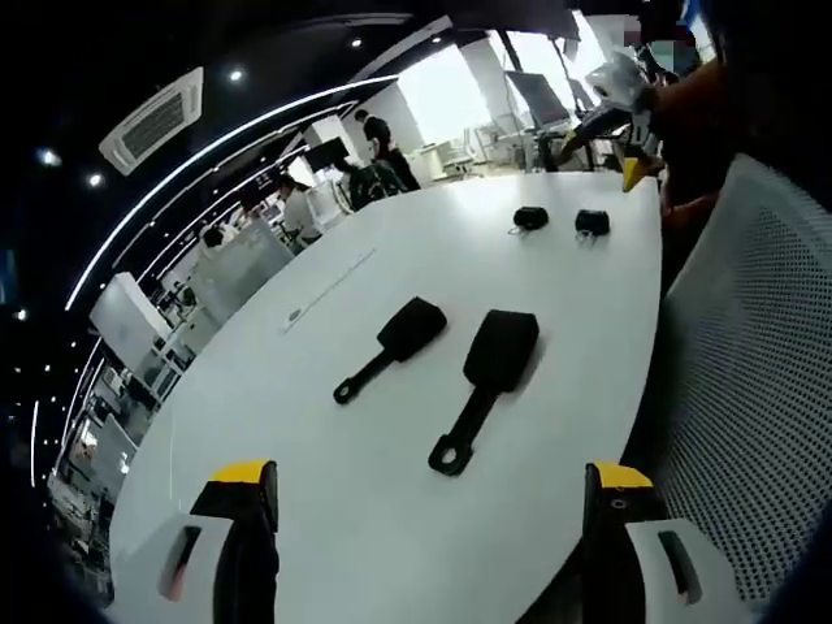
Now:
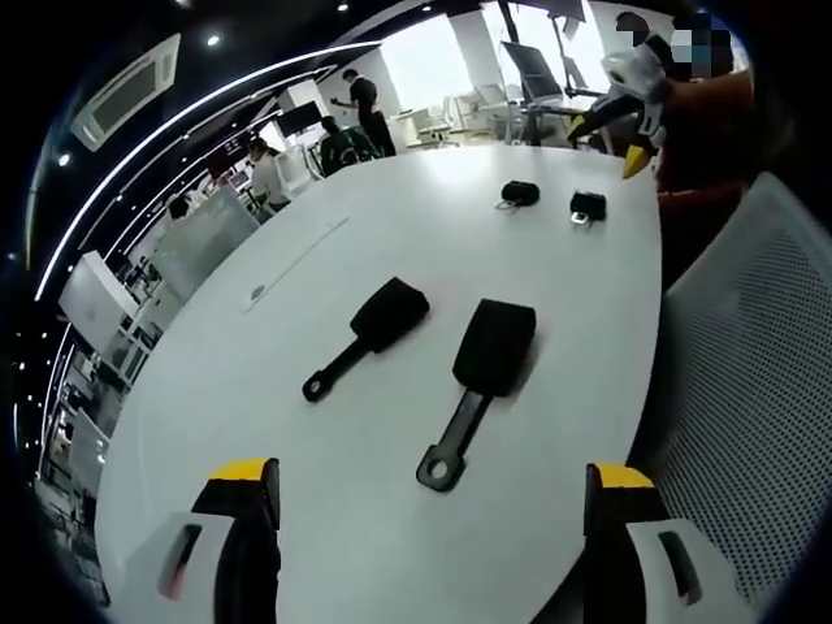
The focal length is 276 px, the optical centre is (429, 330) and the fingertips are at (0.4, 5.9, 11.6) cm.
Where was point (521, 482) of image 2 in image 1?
[524, 468]
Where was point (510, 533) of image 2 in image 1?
[512, 516]
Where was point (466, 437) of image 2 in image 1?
[474, 427]
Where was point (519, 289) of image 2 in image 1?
[526, 302]
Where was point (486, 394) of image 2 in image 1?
[494, 390]
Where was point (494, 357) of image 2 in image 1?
[500, 358]
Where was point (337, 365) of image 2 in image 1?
[364, 373]
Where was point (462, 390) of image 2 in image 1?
[471, 388]
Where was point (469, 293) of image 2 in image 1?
[481, 306]
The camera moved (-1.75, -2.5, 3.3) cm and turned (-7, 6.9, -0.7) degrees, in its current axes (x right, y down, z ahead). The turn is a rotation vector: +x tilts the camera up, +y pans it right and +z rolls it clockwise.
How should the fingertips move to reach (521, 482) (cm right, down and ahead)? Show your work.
Same point in image 1: (524, 468)
Lens distortion: too large to triangulate
Estimated depth ≈ 16.0 cm
Right of the camera ≈ 6.3 cm
Down from the camera ≈ 10.4 cm
Offset = (right, down, depth) - fingertips = (6.3, 10.4, 16.0) - (0.4, 5.9, 11.6) = (5.9, 4.5, 4.4) cm
Between the fingers? no
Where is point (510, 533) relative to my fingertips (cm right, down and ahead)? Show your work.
Same point in image 1: (512, 516)
Lens distortion: too large to triangulate
Estimated depth ≈ 14.0 cm
Right of the camera ≈ 5.4 cm
Down from the camera ≈ 13.4 cm
Offset = (right, down, depth) - fingertips = (5.4, 13.4, 14.0) - (0.4, 5.9, 11.6) = (5.0, 7.5, 2.4) cm
Between the fingers? no
